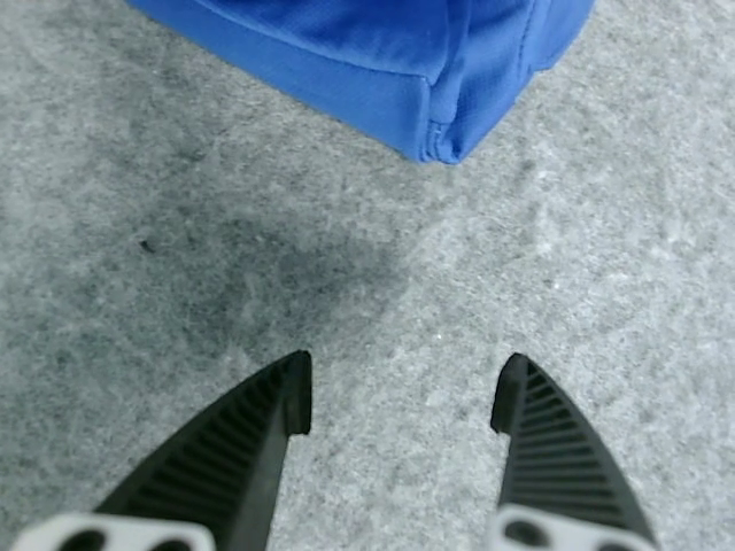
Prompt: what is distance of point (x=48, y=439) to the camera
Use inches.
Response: 5.9 inches from the camera.

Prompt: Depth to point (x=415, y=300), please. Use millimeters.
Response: Depth: 183 millimeters.

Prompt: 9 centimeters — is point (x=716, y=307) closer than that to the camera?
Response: no

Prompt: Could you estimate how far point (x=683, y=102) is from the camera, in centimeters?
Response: Roughly 23.5 centimeters from the viewpoint.

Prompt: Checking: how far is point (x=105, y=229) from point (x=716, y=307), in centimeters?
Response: Around 22.8 centimeters, point to point.

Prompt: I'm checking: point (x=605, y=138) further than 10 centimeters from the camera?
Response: yes

